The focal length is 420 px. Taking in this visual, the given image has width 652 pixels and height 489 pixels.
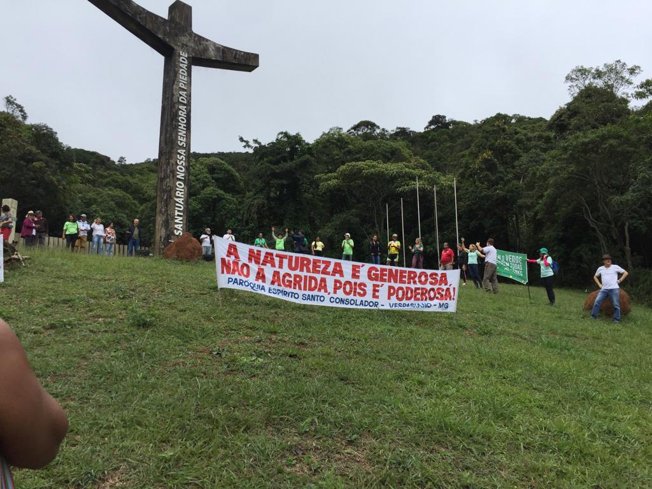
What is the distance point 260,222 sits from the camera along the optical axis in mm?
31531

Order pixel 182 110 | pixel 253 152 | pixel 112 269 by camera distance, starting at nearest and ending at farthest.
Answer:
1. pixel 112 269
2. pixel 182 110
3. pixel 253 152

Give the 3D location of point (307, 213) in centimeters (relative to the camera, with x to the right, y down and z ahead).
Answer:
(-146, -241, 3281)

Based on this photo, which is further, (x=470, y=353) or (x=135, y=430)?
(x=470, y=353)

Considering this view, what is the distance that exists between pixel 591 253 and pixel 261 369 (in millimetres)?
26285

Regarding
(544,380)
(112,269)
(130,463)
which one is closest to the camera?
(130,463)

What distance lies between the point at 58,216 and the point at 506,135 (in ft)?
120

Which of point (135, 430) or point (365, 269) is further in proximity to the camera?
point (365, 269)

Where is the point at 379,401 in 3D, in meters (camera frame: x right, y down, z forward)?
(0.54, 1.56, 4.19)

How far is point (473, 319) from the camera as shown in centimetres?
851

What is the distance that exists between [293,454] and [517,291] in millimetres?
14095

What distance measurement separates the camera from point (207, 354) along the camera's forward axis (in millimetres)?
5148

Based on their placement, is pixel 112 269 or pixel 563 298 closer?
pixel 112 269

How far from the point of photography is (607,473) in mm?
3299

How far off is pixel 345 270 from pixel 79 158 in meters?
62.3

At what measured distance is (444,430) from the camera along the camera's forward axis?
3711mm

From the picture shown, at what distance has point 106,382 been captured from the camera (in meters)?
4.23

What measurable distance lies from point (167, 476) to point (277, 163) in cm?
2922

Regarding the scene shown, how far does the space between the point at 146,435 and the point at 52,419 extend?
2.50 metres

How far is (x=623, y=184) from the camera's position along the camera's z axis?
70.0 feet

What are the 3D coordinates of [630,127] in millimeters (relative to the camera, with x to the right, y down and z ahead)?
(14165, -5462, 19578)

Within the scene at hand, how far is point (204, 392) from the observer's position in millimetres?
4082

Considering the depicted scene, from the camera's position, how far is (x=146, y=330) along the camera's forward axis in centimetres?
577
